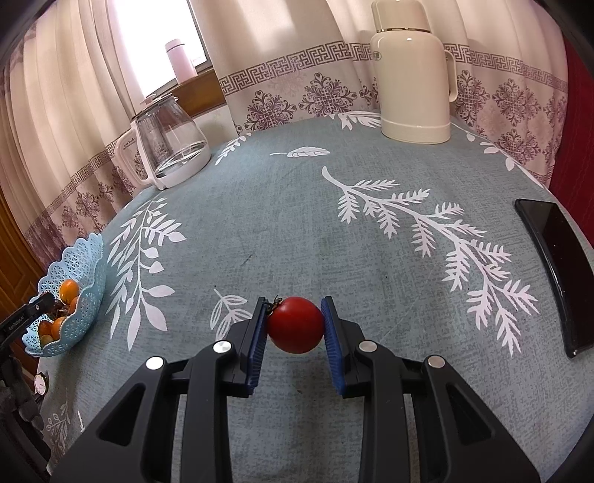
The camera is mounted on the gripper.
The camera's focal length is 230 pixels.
(1) Camera-to-table located at [297, 222] range? (in millimetres) A rough figure will do. Reply in plain English.
Solution: Around 218 mm.
(2) Tell me which of pixel [144, 221] and pixel [283, 100] sits nearer to the lens. Reply in plain English.
Solution: Going with pixel [144, 221].
(3) Give me the difference in range between pixel [344, 233] and pixel [375, 326], the first being farther. (in millimetres) A rough figure will do. Reply in plain English.
Solution: The gap is 63 mm.
(4) Can you tell how far pixel [186, 133] is from the camera? (in millimetres) A rough figure will do. Reply in plain English.
Solution: Maybe 418 mm.
(5) How far does pixel [316, 376] lie from the point of view of this shot? (in millimetres) A rough figure will do. Reply in plain English.
Solution: Depth: 115 mm.
(6) Pixel [181, 278] is how far from the camera? (in millimetres) A rough figure will do. Reply in plain English.
Solution: Looks like 207 mm.
(7) So how far is the table located at [297, 222] from pixel [375, 326]? (in millimetres) A rough figure will do. Reply in plain English.
Solution: I get 124 mm.
